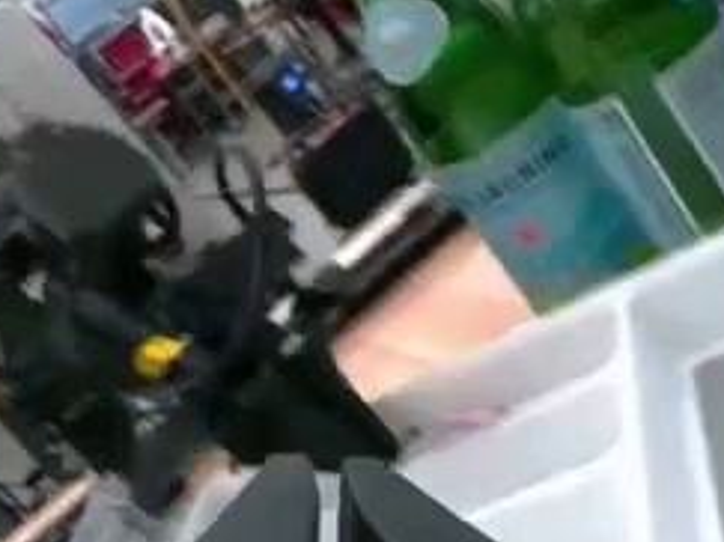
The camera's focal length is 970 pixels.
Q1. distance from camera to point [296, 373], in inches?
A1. 19.7 inches

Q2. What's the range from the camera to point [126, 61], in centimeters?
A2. 499.9 centimeters

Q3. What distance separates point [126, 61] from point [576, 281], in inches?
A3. 188.2 inches

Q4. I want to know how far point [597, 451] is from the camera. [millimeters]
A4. 437 millimeters

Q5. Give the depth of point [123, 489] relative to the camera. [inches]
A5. 28.7 inches

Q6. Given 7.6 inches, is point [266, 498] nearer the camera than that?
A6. Yes

